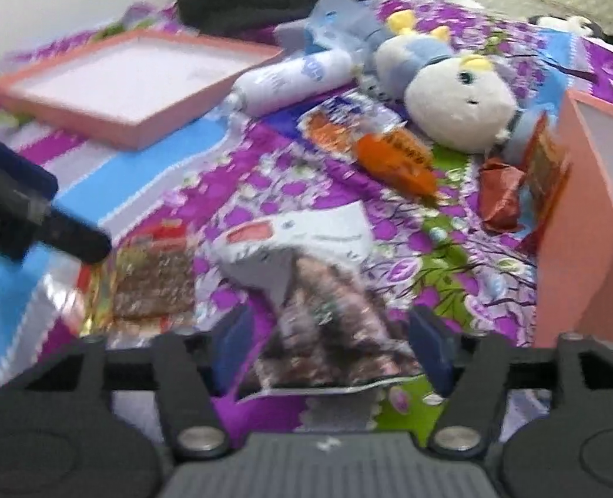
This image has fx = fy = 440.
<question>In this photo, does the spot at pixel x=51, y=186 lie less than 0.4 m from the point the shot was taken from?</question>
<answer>Yes</answer>
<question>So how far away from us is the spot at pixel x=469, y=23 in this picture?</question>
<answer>About 65.8 cm from the camera.</answer>
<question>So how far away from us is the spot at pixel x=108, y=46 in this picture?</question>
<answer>Maybe 66.3 cm.</answer>
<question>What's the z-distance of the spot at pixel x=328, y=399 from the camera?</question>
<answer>The spot at pixel x=328, y=399 sits about 22.3 cm away.</answer>
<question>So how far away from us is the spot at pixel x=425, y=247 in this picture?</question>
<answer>32.9 cm from the camera.</answer>
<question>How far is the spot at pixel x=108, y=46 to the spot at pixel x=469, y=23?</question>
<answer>About 65.1 cm.</answer>
